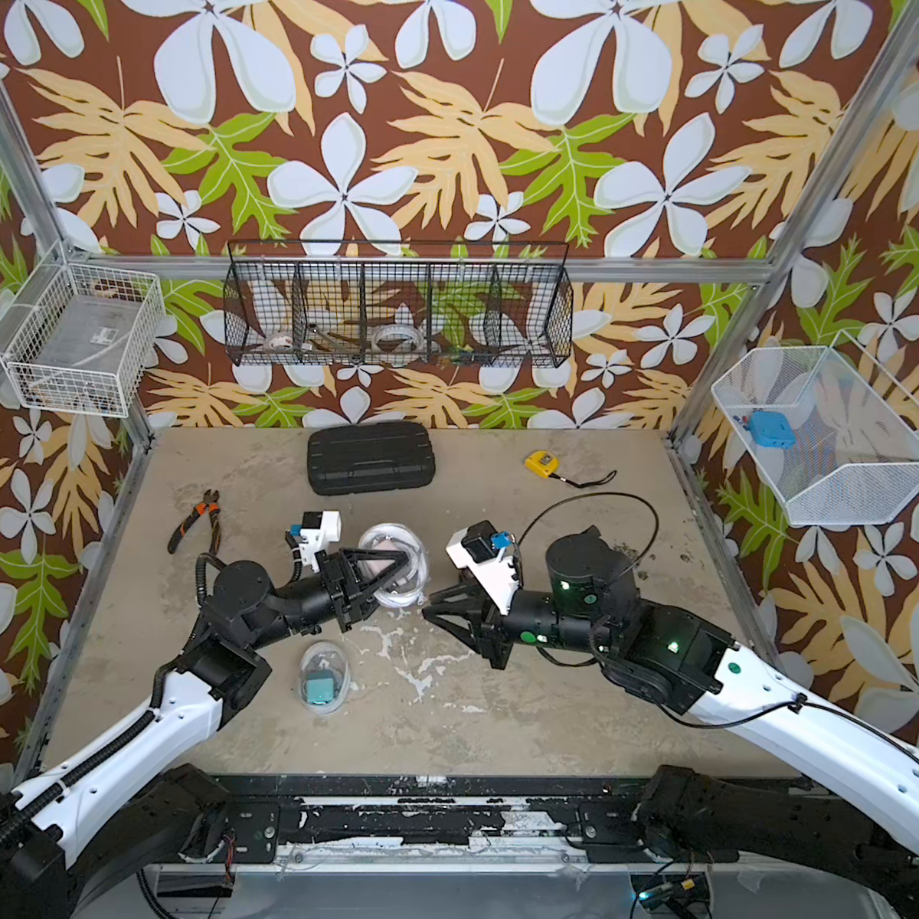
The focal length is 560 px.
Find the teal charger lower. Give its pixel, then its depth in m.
(320, 691), 0.852 m
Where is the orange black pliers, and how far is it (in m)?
(210, 505), 1.096 m
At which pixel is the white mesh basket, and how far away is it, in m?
(864, 450), 0.783 m
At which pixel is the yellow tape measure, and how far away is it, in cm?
(543, 463), 116.0 cm
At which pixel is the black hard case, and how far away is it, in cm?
(344, 458), 111.7 cm
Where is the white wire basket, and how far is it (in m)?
(77, 338), 0.867 m
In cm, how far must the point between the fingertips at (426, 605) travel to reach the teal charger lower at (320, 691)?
30.2
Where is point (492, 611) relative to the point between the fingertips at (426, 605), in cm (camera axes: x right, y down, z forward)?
5.9, -1.2, -8.8
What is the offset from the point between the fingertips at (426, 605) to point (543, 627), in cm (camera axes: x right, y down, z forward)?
10.9, 0.3, -9.4
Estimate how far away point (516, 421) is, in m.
1.261
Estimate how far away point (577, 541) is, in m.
0.526
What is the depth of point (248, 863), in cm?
73.2
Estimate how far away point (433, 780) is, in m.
0.819
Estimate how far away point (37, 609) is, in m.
0.902
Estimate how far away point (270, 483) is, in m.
1.152
